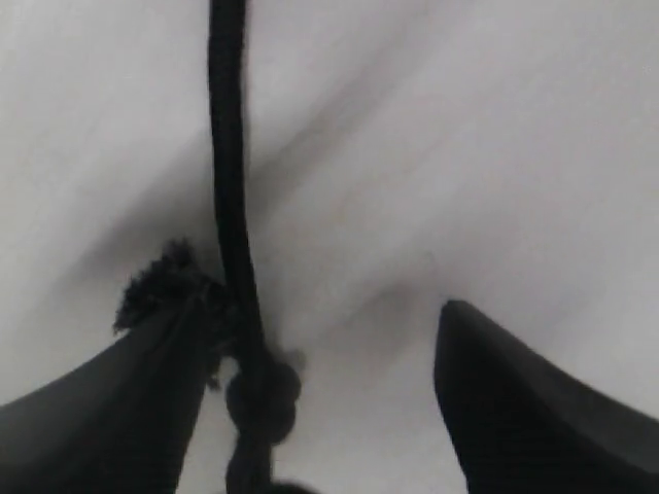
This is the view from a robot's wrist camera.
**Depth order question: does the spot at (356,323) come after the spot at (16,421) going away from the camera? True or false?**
True

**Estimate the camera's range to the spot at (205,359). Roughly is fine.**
11 centimetres

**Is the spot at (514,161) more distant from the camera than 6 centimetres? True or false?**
True

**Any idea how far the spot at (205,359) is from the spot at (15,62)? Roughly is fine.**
9 centimetres

